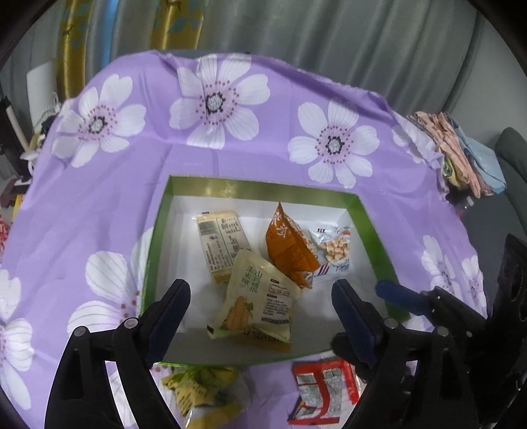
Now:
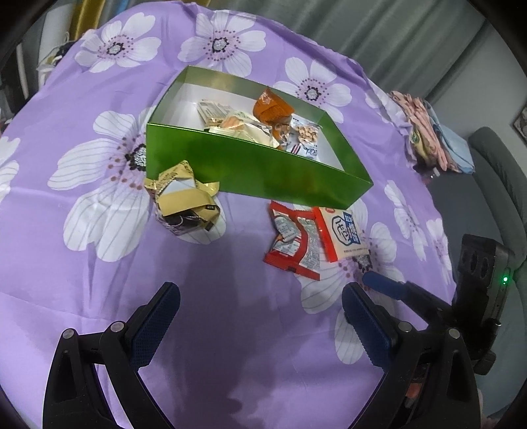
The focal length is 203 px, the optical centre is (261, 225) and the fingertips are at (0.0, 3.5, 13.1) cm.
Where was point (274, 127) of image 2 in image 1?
[295, 271]
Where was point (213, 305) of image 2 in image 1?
out of view
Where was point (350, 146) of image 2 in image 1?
[384, 250]
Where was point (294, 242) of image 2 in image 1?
[316, 410]
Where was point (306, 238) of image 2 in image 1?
[328, 401]
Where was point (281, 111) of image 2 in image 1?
[301, 257]
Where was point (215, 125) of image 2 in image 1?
[223, 282]
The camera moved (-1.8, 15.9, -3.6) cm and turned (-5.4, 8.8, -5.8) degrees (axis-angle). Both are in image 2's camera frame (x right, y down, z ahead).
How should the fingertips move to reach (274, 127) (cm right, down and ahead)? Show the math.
Same point in image 1: (295, 271)
Lens distortion: too large to triangulate
Depth by eye ≈ 25.7 cm
Right of the camera ≈ 1.8 cm
Down from the camera ≈ -13.5 cm
Offset = (right, down, depth) − fingertips = (1.8, -13.5, 25.7) − (0.0, 3.5, 13.1) = (1.8, -17.0, 12.6) cm
Between the fingers? no
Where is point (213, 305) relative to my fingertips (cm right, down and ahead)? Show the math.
Same point in image 1: out of view, so can't triangulate
Depth by eye ≈ 14.9 cm
Right of the camera ≈ -3.8 cm
Down from the camera ≈ 6.3 cm
Offset = (right, down, depth) − fingertips = (-3.8, 6.3, 14.9) − (0.0, 3.5, 13.1) = (-3.8, 2.8, 1.8) cm
Between the fingers? no
